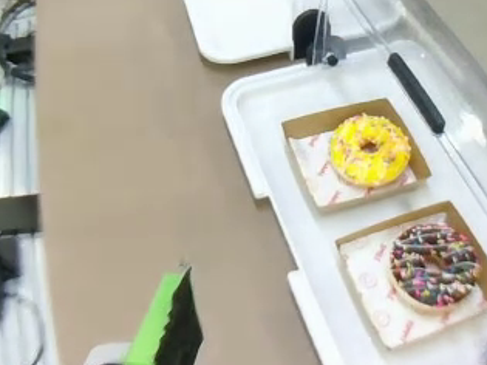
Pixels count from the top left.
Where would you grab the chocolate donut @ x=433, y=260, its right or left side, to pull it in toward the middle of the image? left
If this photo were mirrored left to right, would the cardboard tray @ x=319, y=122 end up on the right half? no
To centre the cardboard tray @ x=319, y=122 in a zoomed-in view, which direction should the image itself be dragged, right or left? left
